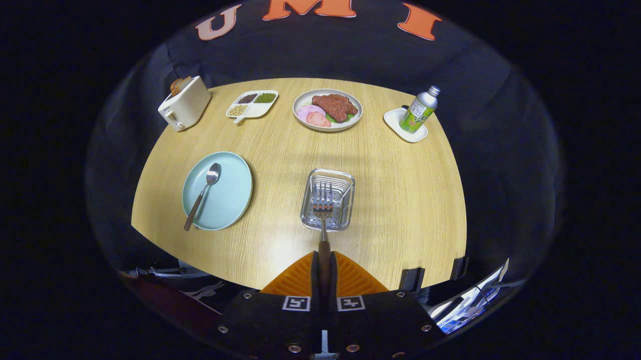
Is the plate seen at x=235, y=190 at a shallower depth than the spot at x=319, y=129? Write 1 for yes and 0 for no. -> 1
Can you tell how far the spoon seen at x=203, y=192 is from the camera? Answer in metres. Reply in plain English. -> The estimated depth of the spoon seen at x=203, y=192 from the camera is 0.316 m.
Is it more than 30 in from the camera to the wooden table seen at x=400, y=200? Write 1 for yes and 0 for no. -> 0
